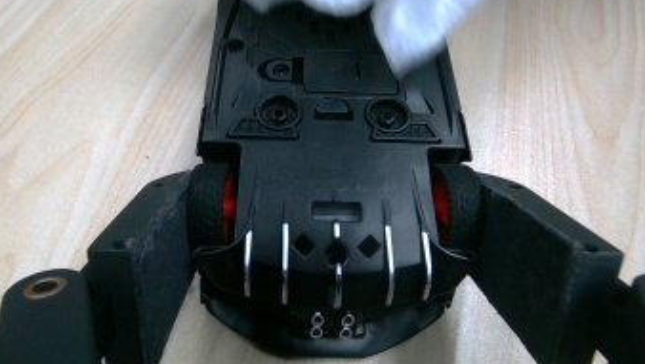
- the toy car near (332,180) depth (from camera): 3 in
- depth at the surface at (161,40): 6 in
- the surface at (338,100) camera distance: 4 in
